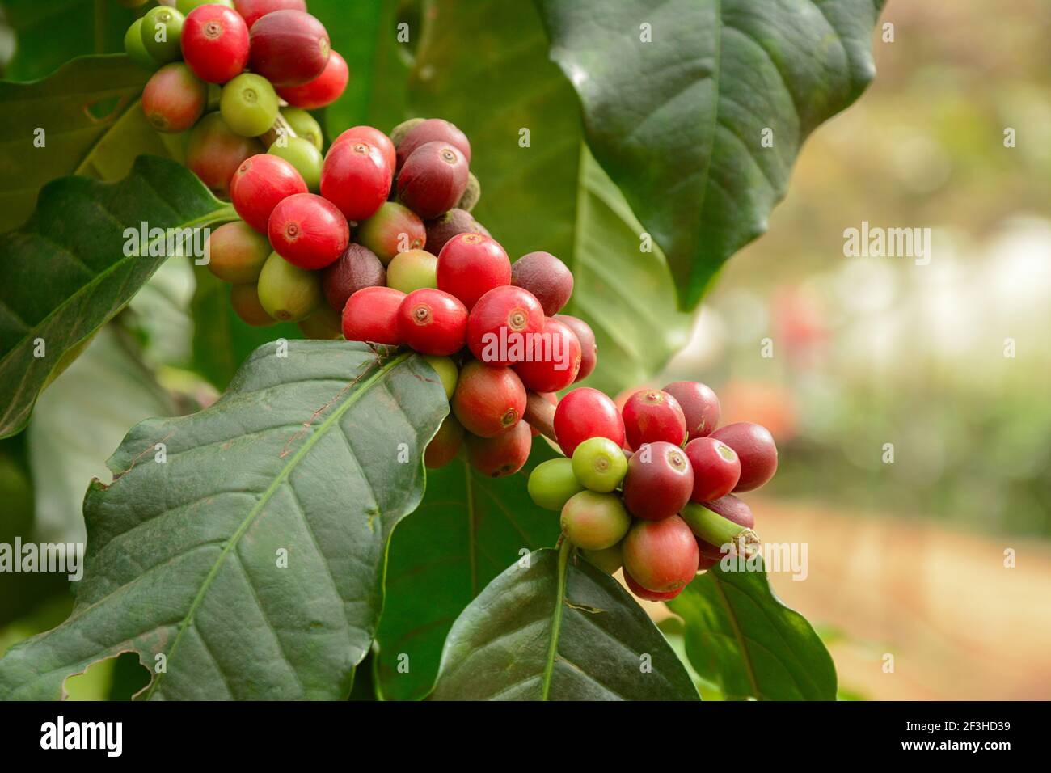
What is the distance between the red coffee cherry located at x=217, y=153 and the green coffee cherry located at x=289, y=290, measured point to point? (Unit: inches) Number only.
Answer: 1.6
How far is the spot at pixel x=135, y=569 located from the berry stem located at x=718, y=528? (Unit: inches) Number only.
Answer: 4.0
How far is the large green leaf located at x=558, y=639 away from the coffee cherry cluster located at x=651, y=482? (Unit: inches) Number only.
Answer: 1.4
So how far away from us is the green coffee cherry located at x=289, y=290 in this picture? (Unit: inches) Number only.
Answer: 11.0
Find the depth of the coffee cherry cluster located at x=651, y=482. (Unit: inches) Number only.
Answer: 10.0
